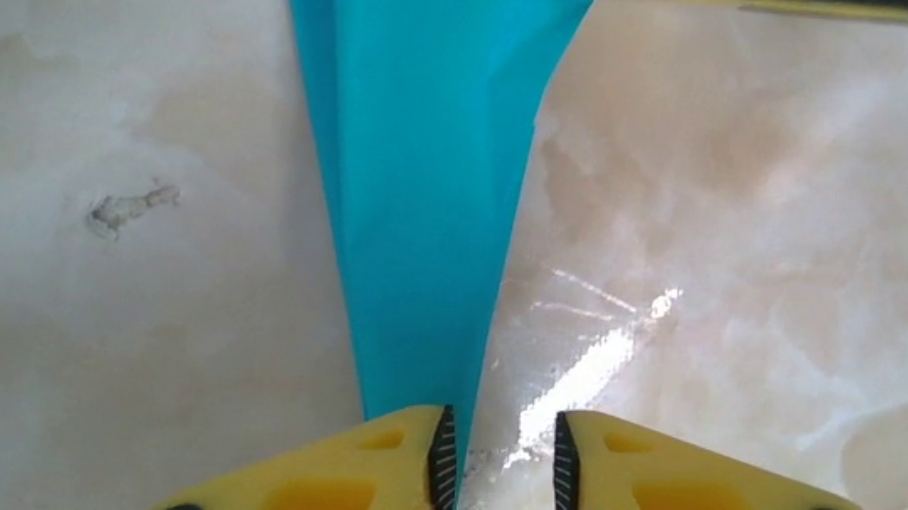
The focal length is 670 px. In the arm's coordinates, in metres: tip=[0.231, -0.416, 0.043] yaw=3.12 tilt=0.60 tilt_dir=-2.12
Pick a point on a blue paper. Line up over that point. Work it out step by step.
Blue paper: at (432, 32)
Going straight down, the gripper lands at: (458, 398)
Offset right in the picture ≈ -0.005 m
Offset up in the picture ≈ 0.065 m
Picture right, in the arm's axes = (cos(yaw), sin(yaw)) = (cos(3.12), sin(3.12)) = (-1.000, 0.022)
Picture up, in the arm's axes = (-sin(yaw), cos(yaw)) = (-0.022, -1.000)
Move = offset right × picture right + offset up × picture up = -0.005 × (-1.000, 0.022) + 0.065 × (-0.022, -1.000) = (0.004, -0.065) m
New position = tip + move = (0.231, -0.416) + (0.004, -0.065) = (0.235, -0.481) m
Distance to move = √(0.004² + (-0.065)²) = 0.065 m
Already lined up (within 0.02 m)? 0.065 ≥ 0.02, so no
